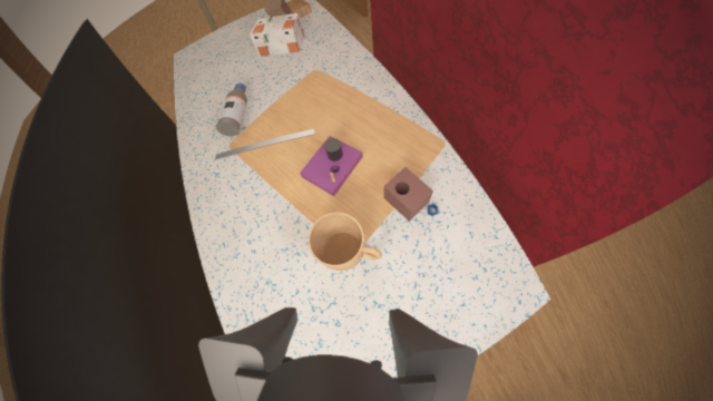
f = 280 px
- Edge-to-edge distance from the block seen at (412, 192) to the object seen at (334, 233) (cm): 7.9
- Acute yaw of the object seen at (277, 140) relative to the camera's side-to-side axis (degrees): 11
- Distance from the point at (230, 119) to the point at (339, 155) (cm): 26.6
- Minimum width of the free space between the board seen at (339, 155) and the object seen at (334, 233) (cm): 6.7
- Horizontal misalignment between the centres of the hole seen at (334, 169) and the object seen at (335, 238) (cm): 15.2
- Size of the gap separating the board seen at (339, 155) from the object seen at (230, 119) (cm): 19.5
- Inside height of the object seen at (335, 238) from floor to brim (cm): 8.2
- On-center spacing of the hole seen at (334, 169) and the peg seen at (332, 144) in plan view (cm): 3.2
